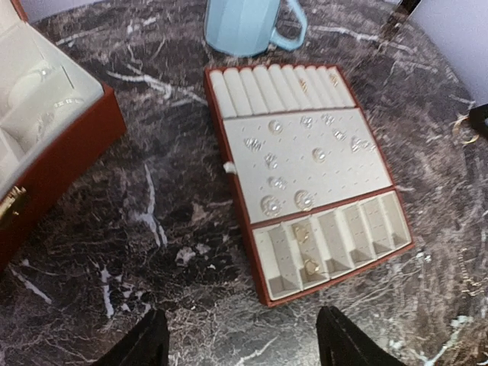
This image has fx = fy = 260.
Is the box @ column 321, row 215 outside the sphere of radius 30 cm centered on the gripper fingertips?

No.

To get to the box @ column 321, row 215, must the pale blue mug move right or left in the picture?

right

After a forward step of 10 cm, would the gripper's fingertips sit beyond the pale blue mug?

No.

If the gripper has to avoid the pale blue mug, which way should it move vertically in the image, up or down?

down

